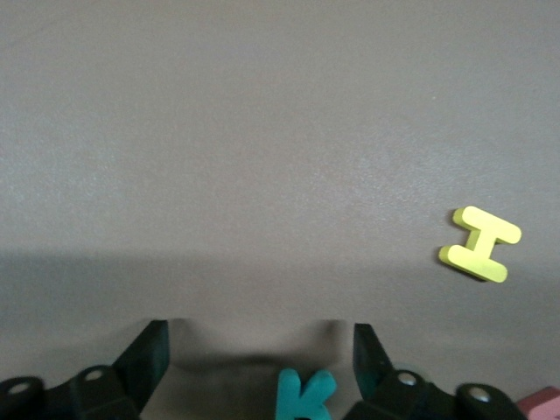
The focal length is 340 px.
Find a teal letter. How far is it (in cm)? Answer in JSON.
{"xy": [296, 402], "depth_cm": 14.7}
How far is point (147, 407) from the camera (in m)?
0.15
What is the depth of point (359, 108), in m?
0.17
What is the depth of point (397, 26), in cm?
17.1
